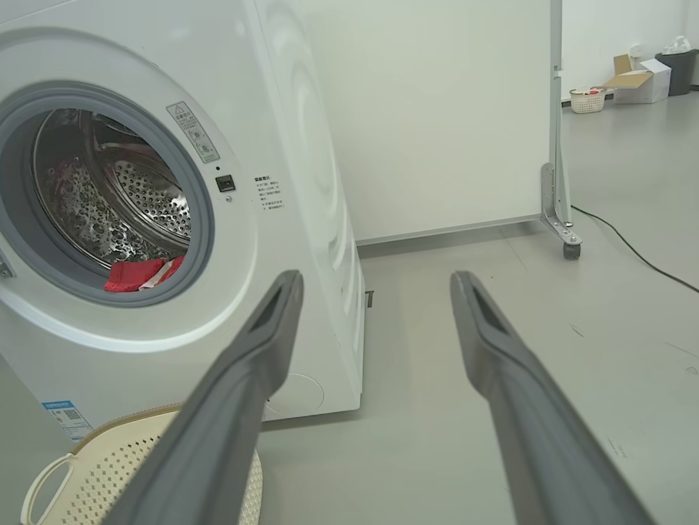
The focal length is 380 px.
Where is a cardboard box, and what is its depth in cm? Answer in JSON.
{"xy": [640, 85], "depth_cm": 224.6}
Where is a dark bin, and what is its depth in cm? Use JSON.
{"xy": [681, 61], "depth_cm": 220.7}
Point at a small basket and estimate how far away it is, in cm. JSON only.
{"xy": [586, 102], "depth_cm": 229.6}
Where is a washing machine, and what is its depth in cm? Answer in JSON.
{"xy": [101, 138], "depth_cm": 65.3}
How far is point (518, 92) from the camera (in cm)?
92.0
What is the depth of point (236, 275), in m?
0.529
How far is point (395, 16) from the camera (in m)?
0.851
